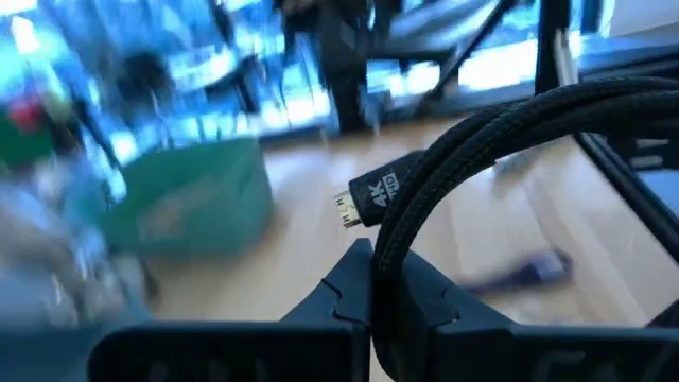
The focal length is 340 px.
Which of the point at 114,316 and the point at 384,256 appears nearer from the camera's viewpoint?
the point at 384,256

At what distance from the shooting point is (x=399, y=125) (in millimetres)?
686

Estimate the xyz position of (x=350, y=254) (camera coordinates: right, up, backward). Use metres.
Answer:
(0.002, -0.016, -0.092)

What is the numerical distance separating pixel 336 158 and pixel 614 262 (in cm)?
44.8

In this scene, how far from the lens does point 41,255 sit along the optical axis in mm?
369

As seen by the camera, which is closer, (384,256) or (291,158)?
(384,256)

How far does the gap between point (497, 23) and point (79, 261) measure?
68.8 cm

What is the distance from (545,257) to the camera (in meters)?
0.362

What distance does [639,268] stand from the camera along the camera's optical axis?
325mm

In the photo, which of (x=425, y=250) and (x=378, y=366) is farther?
(x=425, y=250)

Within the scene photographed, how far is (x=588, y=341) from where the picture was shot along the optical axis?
0.034 metres

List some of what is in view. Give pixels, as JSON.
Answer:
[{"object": "black braided cable", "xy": [479, 138]}]

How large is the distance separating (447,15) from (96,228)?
66.9 centimetres

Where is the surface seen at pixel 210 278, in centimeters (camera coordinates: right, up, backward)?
(-18.2, -11.6, -47.3)

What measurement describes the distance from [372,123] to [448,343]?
667 millimetres

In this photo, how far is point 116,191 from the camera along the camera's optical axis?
22.45 inches

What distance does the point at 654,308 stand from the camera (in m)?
0.294

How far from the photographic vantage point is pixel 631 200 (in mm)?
393
